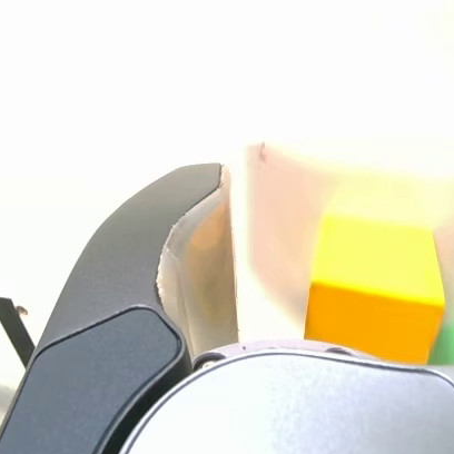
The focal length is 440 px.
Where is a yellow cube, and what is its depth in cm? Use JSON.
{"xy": [376, 296], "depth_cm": 13.1}
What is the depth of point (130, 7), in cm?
15.0
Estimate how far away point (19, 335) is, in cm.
27.4
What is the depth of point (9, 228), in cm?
22.6
